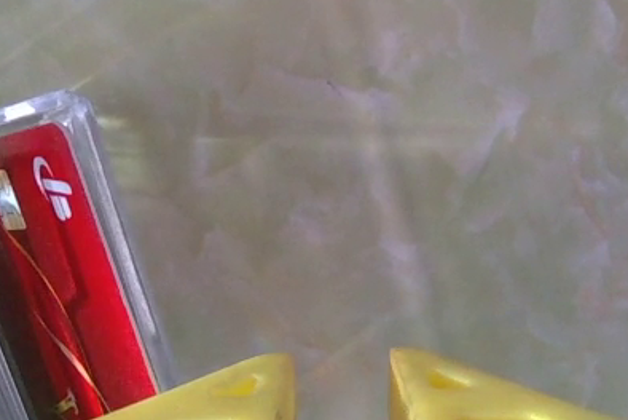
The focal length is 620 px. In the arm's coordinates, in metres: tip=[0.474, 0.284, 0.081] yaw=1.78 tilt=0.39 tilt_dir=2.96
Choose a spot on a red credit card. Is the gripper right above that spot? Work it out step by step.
Red credit card: at (13, 190)
Going straight down, the gripper lands at: (301, 264)
Error right in the picture ≈ -0.051 m
Error up in the picture ≈ 0.028 m
Picture right, in the arm's axes = (cos(yaw), sin(yaw)) = (cos(1.78), sin(1.78)) = (-0.208, 0.978)
Picture up, in the arm's axes = (-sin(yaw), cos(yaw)) = (-0.978, -0.208)
Move = error right * picture right + error up * picture up = -0.051 * (-0.208, 0.978) + 0.028 * (-0.978, -0.208) = (-0.017, -0.056) m
Target = tip + move = (0.474, 0.284) + (-0.017, -0.056) = (0.457, 0.228) m
Distance to move = sqrt((-0.017)^2 + (-0.056)^2) = 0.059 m
Lined up (within 0.02 m)? 0.059 >= 0.02, so no
